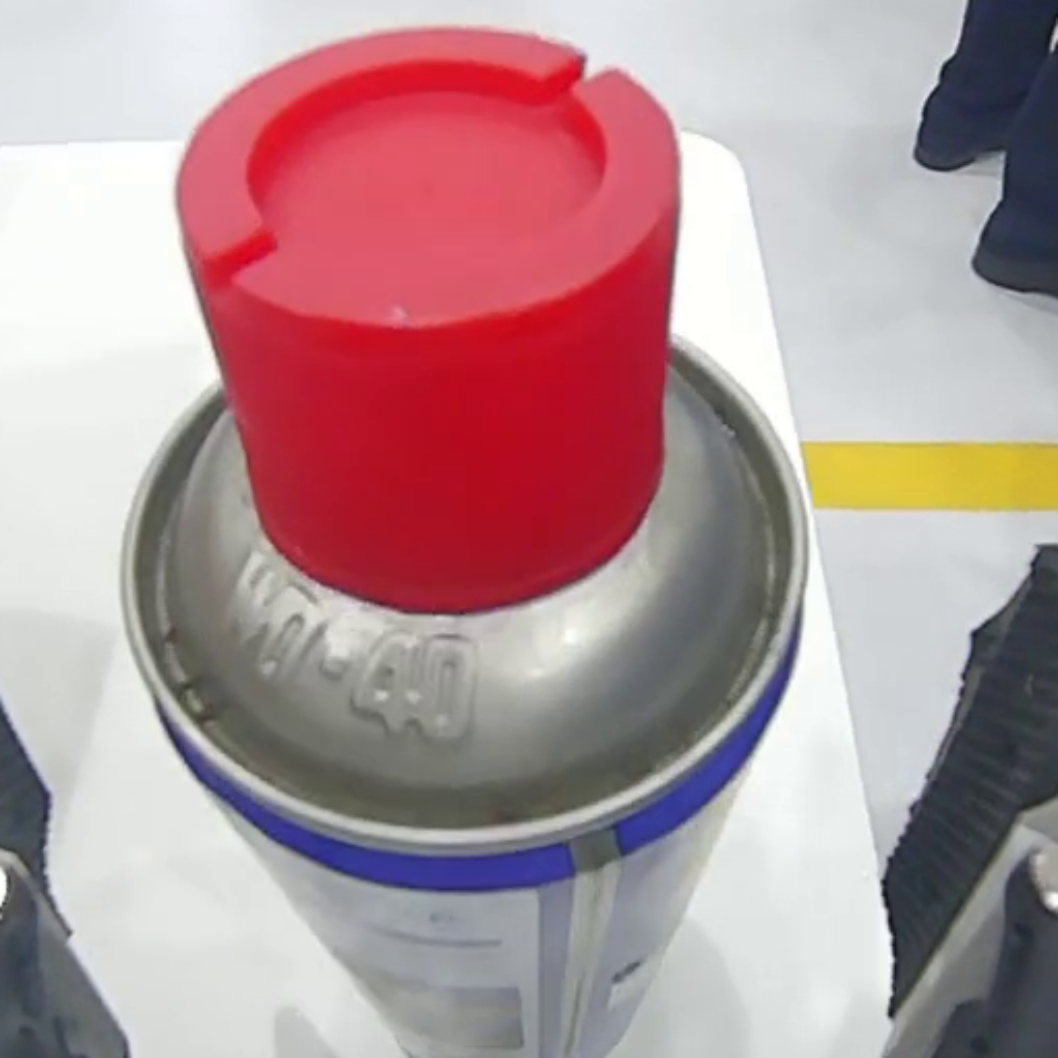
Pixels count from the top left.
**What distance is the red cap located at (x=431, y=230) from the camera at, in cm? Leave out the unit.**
5.7

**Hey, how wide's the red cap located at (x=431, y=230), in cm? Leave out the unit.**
2.8

